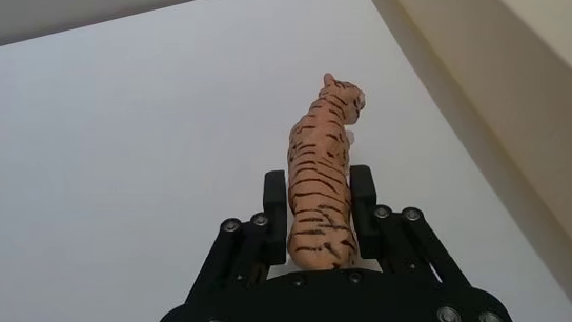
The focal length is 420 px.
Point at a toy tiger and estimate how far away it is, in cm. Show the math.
Location: (325, 136)
Edges: (288, 170), (348, 173)
Size in the image = √((348 - 288)² + (173 - 170)²) = 60 px
True size ≈ 2.3 cm
Distance from the camera = focal length × true size / size in the image = 420 × 2.3 / 60 = 16.1 cm
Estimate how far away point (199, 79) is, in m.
0.240
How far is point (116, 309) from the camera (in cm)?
16.9
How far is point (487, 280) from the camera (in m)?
0.173
